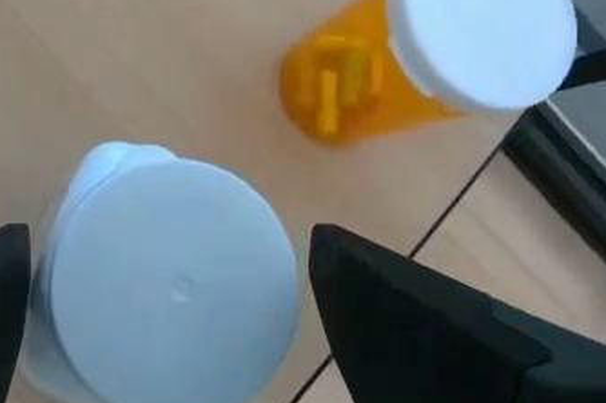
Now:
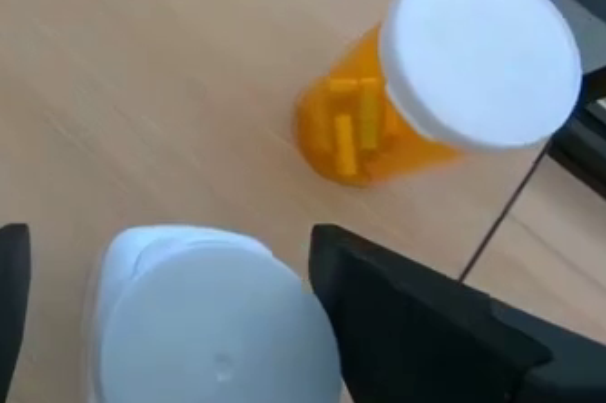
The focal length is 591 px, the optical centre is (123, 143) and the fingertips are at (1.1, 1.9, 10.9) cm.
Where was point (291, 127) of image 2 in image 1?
[274, 82]
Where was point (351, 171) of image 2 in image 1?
[330, 128]
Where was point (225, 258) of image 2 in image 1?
[202, 179]
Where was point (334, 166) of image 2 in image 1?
[315, 121]
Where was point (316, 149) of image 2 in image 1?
[299, 104]
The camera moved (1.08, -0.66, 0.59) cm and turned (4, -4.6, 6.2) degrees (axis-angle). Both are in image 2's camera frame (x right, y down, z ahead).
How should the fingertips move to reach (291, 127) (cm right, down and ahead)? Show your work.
In image 1: (274, 82)
Lens distortion: small
With the camera's turn undone = (274, 82) rotated by (-4, 4.6, -6.2) degrees = (319, 104)
Shift in x = 319 − 291 = 28 px
Pixels from centre = 319 − 123 = 196 px
Depth = (focal length × move right − pixels from centre × move ahead) ÷ shift = (591 × 1.08 − 196 × 0.59) ÷ 28 = (638.28 − 115.64) ÷ 28 = 522.64 ÷ 28 = 18.7 cm
Right of the camera = (x − centre x) × depth ÷ focal length = (291 − 123) × 18.7 ÷ 591 = 5.3 cm
Down from the camera = (y − centre y) × depth ÷ focal length = (127 − 143) × 18.7 ÷ 591 = -0.5 cm
Offset = (right, down, depth) − fingertips = (5.3, -0.5, 18.7) − (1.1, 1.9, 10.9) = (4.2, -2.4, 7.8) cm
Between the fingers? no
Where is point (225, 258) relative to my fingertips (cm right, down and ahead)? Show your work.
In image 1: (202, 179)
Lens distortion: small
With the camera's turn undone = (202, 179) rotated by (-4, 4.6, -6.2) degrees = (257, 210)
Shift in y = 210 − 258 = -48 px
Pixels from centre = 210 − 143 = 67 px
Depth = (focal length × move down − pixels from centre × move ahead) ÷ shift = (591 × (-0.66) − 67 × 0.59) ÷ (-48) = (-390.06 − 39.53) ÷ (-48) = -429.59 ÷ (-48) = 8.9 cm
Right of the camera = (x − centre x) × depth ÷ focal length = (225 − 123) × 8.9 ÷ 591 = 1.5 cm
Down from the camera = (y − centre y) × depth ÷ focal length = (258 − 143) × 8.9 ÷ 591 = 1.7 cm
Offset = (right, down, depth) − fingertips = (1.5, 1.7, 8.9) − (1.1, 1.9, 10.9) = (0.4, -0.2, -2.0) cm
Between the fingers? yes
